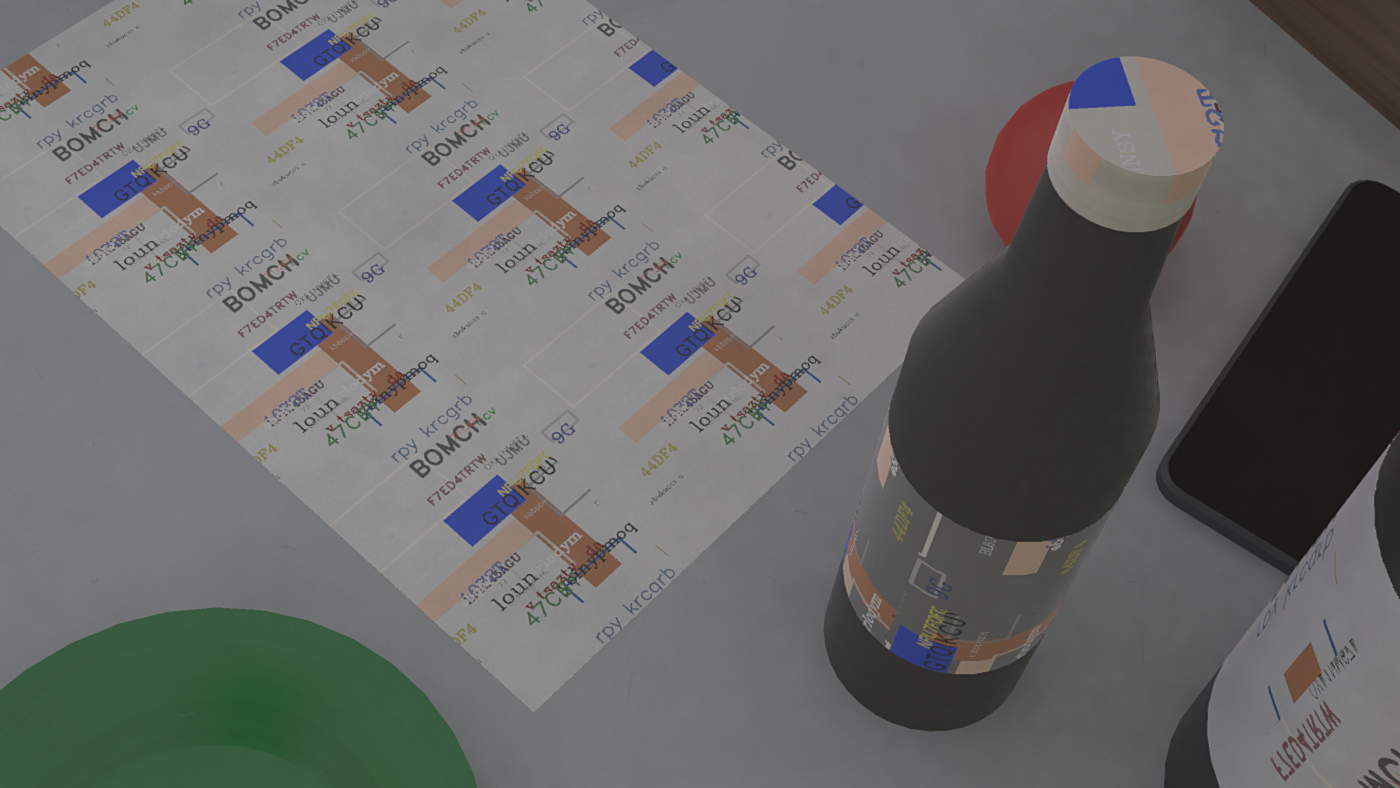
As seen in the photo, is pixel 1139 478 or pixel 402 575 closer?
pixel 402 575

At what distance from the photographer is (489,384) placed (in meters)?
0.58

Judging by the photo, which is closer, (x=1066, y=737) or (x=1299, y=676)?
(x=1299, y=676)

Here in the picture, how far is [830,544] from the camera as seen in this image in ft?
1.83

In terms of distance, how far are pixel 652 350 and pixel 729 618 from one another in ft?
0.32

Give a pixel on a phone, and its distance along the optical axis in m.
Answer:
[1302,392], 0.593 m

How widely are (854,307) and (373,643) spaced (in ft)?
0.63

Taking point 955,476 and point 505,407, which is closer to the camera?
point 955,476

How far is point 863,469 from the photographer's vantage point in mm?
574

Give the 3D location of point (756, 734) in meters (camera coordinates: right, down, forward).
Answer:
(0.016, 0.097, 0.524)

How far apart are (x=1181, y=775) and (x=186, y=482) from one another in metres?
0.30

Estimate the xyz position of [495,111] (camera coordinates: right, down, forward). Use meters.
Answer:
(-0.071, -0.098, 0.640)

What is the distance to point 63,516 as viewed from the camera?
543 millimetres

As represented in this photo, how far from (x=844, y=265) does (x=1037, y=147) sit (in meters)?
0.08

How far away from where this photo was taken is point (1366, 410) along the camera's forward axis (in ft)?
1.94

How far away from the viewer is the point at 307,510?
0.55 meters

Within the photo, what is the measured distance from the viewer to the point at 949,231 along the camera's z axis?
62.8 centimetres

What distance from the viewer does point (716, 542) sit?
1.824 ft
